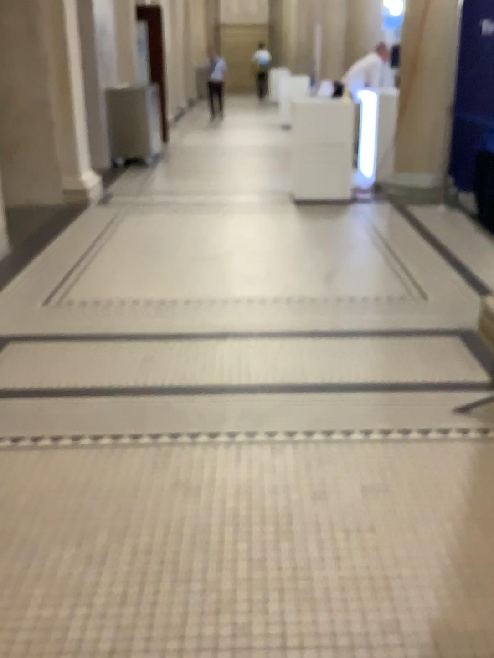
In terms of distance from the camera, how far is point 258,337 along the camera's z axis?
13.2 ft

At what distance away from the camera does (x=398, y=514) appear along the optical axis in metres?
2.43

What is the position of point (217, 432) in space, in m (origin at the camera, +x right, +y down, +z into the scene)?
(-0.12, 0.42, 3.00)

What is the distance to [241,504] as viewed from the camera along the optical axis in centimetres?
252

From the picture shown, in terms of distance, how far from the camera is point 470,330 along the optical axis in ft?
13.2

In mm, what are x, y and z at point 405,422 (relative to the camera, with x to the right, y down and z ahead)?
(657, 389, 3054)

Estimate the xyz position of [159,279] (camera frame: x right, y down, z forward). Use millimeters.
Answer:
(-588, -335, 4978)

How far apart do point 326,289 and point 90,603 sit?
3.00 meters

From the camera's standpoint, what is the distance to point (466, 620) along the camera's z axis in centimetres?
198

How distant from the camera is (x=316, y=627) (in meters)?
1.97

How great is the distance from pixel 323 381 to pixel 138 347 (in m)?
1.03

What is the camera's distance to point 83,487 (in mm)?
2637

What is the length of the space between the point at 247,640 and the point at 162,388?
162 cm

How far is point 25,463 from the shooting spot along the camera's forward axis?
9.21 feet

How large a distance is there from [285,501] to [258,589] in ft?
1.50

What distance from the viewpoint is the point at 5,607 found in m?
2.08
